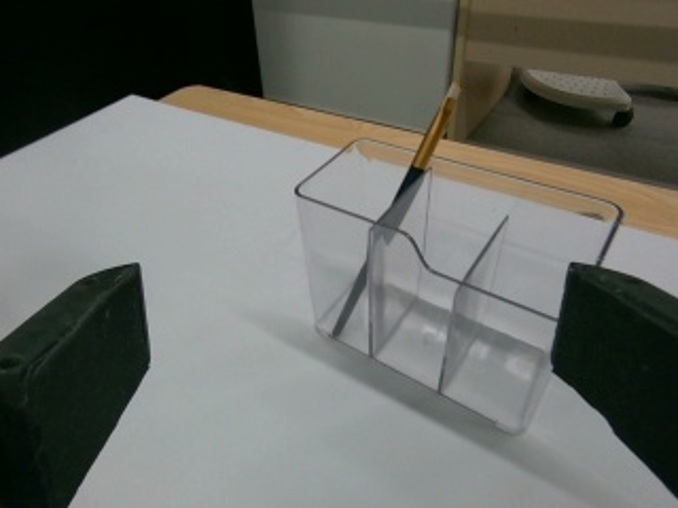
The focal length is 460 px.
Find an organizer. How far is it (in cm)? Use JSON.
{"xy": [450, 255], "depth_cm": 24.8}
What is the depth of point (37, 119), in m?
1.127
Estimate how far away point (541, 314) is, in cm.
16.8
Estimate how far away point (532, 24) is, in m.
1.191
